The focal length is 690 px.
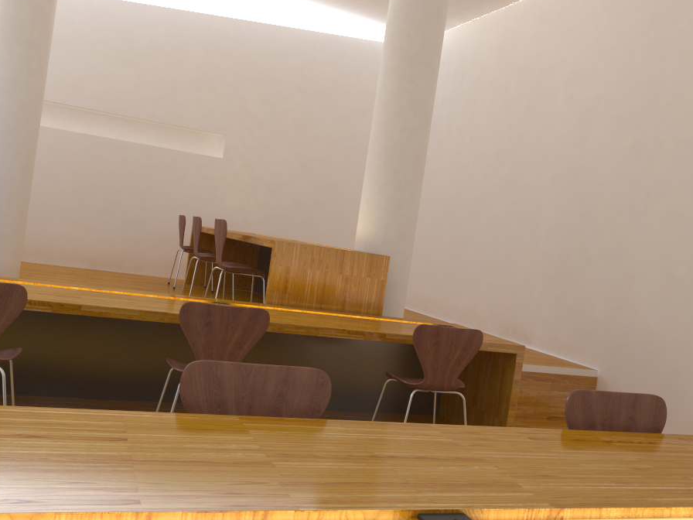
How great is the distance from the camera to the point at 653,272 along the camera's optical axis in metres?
4.64

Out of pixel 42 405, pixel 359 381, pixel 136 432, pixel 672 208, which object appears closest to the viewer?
pixel 136 432

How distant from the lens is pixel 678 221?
450 centimetres

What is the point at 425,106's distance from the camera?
4833 mm

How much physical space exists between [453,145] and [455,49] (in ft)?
3.68

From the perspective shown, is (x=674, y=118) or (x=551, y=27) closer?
(x=674, y=118)

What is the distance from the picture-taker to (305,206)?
794 centimetres

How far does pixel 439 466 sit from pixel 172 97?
6.60 m

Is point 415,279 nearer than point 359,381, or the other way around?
point 359,381

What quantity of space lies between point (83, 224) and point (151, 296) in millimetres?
3843

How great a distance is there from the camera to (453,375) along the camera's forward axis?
11.2 feet

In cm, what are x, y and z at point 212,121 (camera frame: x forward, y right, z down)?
(747, -147, -151)

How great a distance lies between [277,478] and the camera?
1.21m

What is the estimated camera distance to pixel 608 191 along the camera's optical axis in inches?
202

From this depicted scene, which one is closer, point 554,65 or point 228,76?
point 554,65

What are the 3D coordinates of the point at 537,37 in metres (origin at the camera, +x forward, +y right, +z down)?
(6.18, 1.73, -2.01)

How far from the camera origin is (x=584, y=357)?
5155mm

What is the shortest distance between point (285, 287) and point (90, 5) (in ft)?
14.9

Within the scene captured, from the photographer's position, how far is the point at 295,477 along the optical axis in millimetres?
1227

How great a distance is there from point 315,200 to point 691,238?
4432 millimetres

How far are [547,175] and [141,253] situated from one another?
4.22 m

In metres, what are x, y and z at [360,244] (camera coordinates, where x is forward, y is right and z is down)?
(4.90, 0.10, -0.11)

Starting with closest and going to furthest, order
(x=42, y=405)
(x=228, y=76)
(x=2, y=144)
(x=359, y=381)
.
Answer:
(x=42, y=405) < (x=359, y=381) < (x=2, y=144) < (x=228, y=76)
